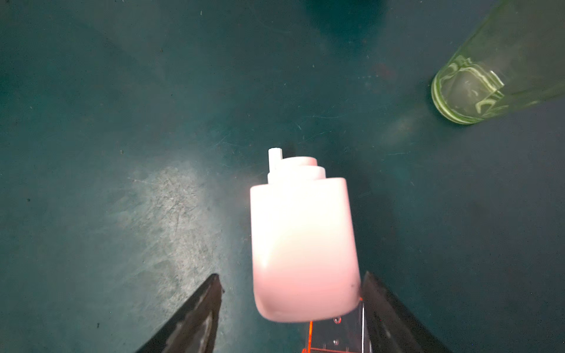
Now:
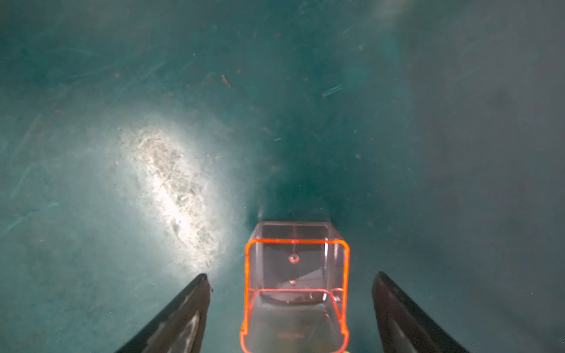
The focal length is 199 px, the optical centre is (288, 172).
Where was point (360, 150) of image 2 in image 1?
[382, 237]
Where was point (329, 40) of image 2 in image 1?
[359, 168]
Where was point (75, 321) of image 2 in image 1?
out of view
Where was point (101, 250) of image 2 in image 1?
hidden
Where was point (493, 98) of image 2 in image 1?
[468, 209]
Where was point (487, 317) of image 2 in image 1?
out of view
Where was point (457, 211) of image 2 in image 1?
[460, 291]
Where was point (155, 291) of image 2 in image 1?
[222, 341]
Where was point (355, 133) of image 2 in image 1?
[378, 225]
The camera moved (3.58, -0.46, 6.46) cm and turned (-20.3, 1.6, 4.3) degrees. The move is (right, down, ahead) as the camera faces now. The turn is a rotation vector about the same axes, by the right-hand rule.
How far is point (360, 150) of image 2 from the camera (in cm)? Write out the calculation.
In image 1: (382, 237)
Lens distortion: small
Corrected for the turn = (382, 237) rotated by (20.3, -1.6, -4.3) degrees = (373, 158)
Disparity in x = 373 − 360 = 13 px
Pixels from centre = 373 − 288 = 85 px
Depth = (focal length × move right − pixels from centre × move ahead) / disparity = (199 × 3.58 − 85 × 6.46) / 13 = (712.42 − 549.1) / 13 = 163.32 / 13 = 12.6 cm
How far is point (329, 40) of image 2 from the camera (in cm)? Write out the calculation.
In image 1: (359, 168)
Lens distortion: small, but non-square pixels can throw off triangulation
Estimated depth ≈ 10.9 cm
